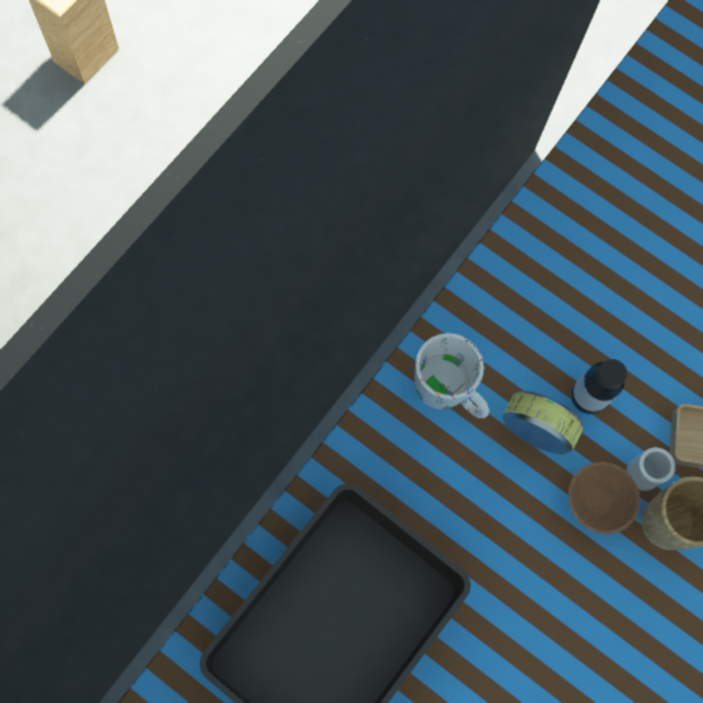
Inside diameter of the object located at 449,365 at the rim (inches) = 2.6
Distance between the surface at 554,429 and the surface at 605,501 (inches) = 5.0
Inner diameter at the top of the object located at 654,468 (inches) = 1.2
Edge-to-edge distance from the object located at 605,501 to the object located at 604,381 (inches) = 2.4
